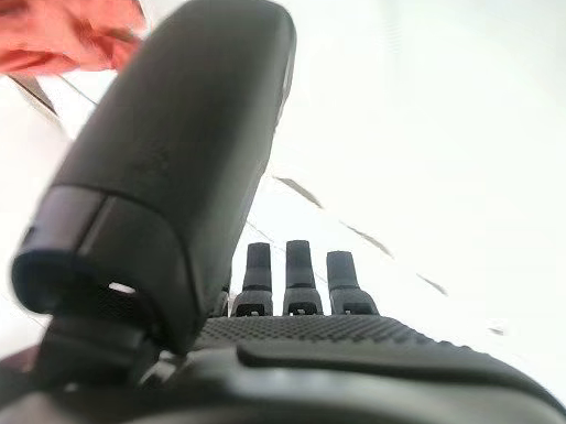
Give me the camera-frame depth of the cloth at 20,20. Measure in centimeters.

33.7 cm.

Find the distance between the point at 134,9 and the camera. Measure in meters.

Somewhere near 0.396 m.

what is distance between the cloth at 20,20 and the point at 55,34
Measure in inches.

I get 1.3 in.

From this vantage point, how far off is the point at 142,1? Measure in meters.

Maybe 0.406 m.

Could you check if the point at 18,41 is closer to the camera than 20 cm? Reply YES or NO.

NO

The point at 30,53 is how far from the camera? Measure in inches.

It's roughly 14.2 in from the lens.

